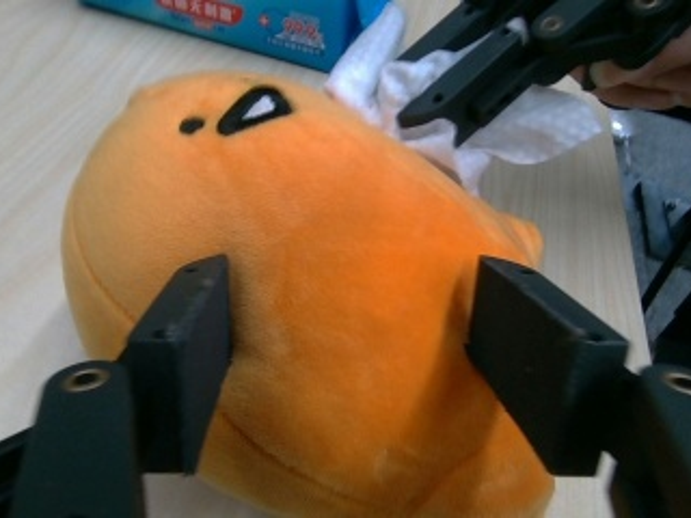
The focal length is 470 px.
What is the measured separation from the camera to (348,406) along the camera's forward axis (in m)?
0.11

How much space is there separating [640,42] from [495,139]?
44 millimetres

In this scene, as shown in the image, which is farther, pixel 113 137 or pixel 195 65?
pixel 195 65

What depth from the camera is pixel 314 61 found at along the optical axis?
0.983 feet

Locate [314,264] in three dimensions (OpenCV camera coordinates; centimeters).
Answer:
(-0.7, 0.1, 10.4)

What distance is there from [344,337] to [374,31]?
102mm

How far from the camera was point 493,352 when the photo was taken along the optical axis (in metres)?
0.09

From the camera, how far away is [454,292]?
10.1cm

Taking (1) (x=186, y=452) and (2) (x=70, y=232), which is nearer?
(1) (x=186, y=452)

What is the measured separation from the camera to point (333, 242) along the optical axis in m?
0.10

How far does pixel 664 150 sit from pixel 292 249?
1774 mm

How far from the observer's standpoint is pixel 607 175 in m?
0.29

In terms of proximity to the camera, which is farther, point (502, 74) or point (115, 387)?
point (502, 74)

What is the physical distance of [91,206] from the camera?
11.3 centimetres

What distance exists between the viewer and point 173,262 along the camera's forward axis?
99mm

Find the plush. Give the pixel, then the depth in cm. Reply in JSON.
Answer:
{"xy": [307, 268], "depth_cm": 10.6}

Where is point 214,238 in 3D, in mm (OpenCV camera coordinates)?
(-28, -4, 99)

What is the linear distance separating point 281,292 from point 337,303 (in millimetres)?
12
